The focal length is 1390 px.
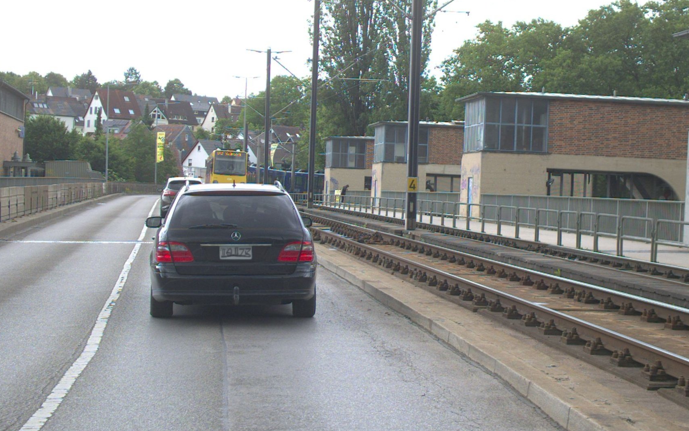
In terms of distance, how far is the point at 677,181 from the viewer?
60.6 m

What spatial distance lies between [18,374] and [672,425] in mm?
5083

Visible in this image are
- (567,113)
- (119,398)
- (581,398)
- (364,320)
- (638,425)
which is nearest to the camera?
(638,425)

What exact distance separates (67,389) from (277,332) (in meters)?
4.15

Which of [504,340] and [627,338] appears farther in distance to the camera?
[627,338]

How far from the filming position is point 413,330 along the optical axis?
1413 centimetres

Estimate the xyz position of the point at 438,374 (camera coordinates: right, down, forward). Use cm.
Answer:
(75, 126, 1117)

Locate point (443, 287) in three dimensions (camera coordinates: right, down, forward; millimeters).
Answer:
(1324, 960, 18577)

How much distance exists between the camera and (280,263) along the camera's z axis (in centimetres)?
1376

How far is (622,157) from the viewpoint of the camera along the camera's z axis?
59285mm

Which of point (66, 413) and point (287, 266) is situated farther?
point (287, 266)

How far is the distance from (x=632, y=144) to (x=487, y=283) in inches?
1614

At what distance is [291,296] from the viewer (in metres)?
13.7

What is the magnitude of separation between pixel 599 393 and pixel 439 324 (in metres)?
4.58

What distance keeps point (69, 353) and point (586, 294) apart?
25.6 feet

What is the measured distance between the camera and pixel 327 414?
9.14 meters

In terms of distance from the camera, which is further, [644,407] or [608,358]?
[608,358]

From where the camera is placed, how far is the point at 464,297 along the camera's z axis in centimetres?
1719

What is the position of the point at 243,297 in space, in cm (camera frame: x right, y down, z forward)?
(-99, 80, 1364)

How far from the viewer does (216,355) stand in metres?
12.1

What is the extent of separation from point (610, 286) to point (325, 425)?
10.8 meters

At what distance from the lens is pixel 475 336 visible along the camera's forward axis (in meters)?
12.6

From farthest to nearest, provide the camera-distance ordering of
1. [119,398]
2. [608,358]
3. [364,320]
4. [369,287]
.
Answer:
[369,287]
[364,320]
[608,358]
[119,398]
